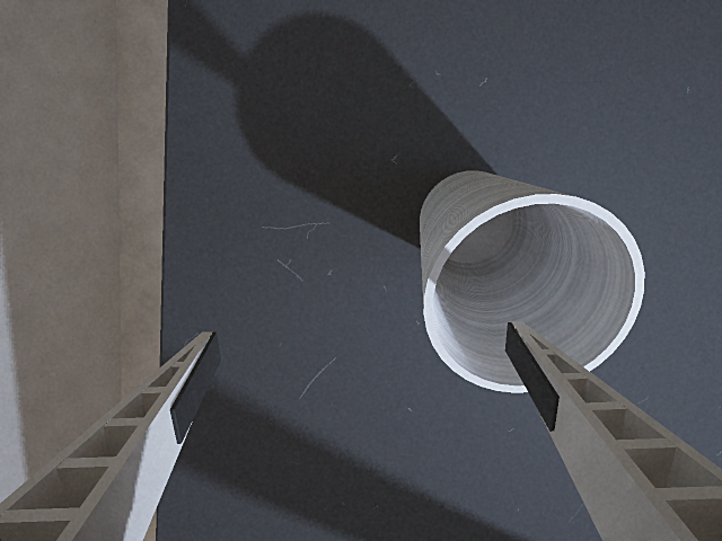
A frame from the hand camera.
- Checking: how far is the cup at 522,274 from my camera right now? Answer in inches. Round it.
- ~9 inches.
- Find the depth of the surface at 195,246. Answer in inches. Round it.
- ~10 inches.
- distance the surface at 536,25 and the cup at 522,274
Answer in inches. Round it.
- ~4 inches.
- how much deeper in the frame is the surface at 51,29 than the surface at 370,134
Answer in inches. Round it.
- ~18 inches.
